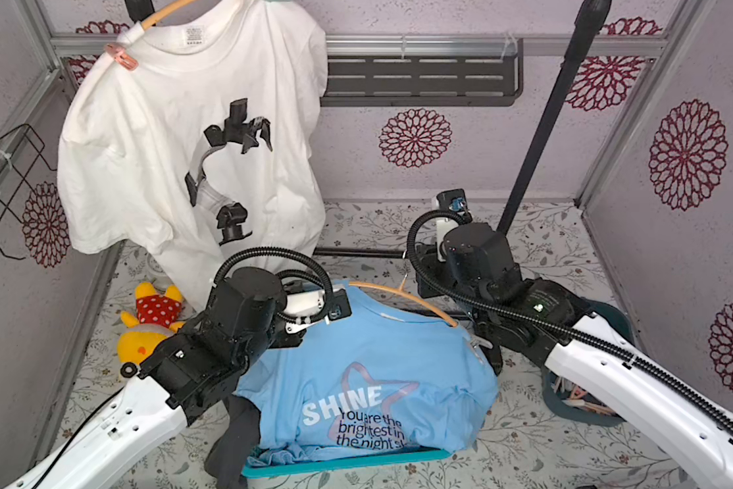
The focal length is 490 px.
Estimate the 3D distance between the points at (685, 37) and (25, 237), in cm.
128.5
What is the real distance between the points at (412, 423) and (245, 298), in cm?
39.7
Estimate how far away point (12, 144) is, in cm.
81.1
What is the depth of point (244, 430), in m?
0.765
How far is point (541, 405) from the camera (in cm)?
90.1
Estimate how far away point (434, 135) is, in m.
1.147
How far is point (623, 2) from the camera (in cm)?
90.5
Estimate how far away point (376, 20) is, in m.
0.931
